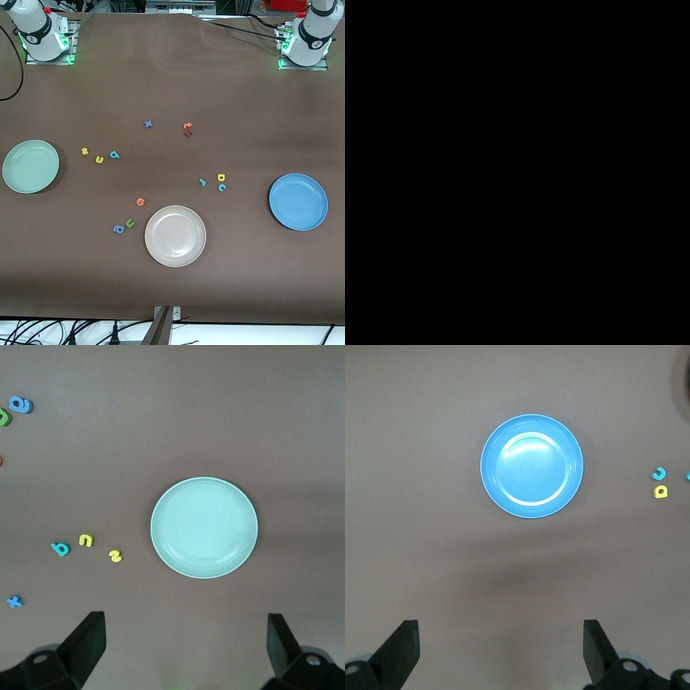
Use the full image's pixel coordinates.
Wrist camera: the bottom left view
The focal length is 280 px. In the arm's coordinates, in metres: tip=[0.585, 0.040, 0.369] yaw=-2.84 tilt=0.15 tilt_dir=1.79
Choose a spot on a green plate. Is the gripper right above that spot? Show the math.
Green plate: at (203, 527)
Where the gripper would land: (201, 498)
Error right in the picture ≈ 0.003 m
Error up in the picture ≈ -0.057 m
Picture right, in the arm's axes = (cos(yaw), sin(yaw)) = (cos(-2.84), sin(-2.84)) = (-0.955, -0.297)
Picture up, in the arm's axes = (-sin(yaw), cos(yaw)) = (0.297, -0.955)
Move = error right * picture right + error up * picture up = 0.003 * (-0.955, -0.297) + (-0.057) * (0.297, -0.955) = (-0.020, 0.054) m
New position = tip + move = (0.585, 0.040) + (-0.020, 0.054) = (0.565, 0.094) m
Length of the move = sqrt((-0.020)^2 + 0.054^2) = 0.058 m
Lined up (within 0.02 m)? 0.058 >= 0.02, so no
